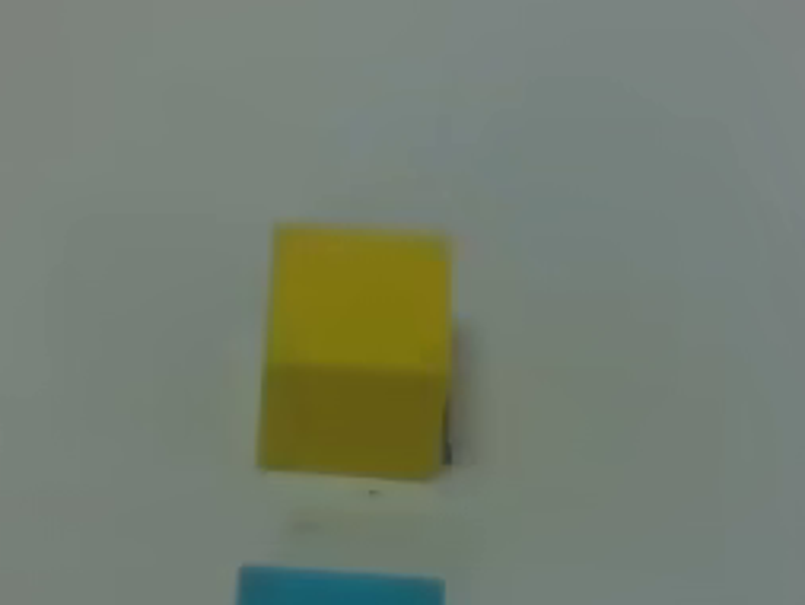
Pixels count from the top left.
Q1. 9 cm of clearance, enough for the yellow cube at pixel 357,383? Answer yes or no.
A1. Yes

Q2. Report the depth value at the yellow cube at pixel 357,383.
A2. 40.6 cm

